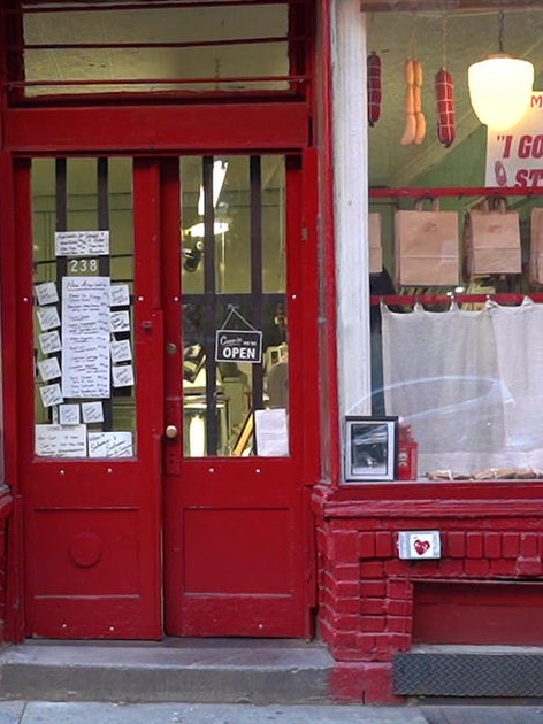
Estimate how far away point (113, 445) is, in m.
6.441
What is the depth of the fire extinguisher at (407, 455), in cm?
607.4
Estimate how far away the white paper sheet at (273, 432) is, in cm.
643.8
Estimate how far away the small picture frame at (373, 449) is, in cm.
606.2
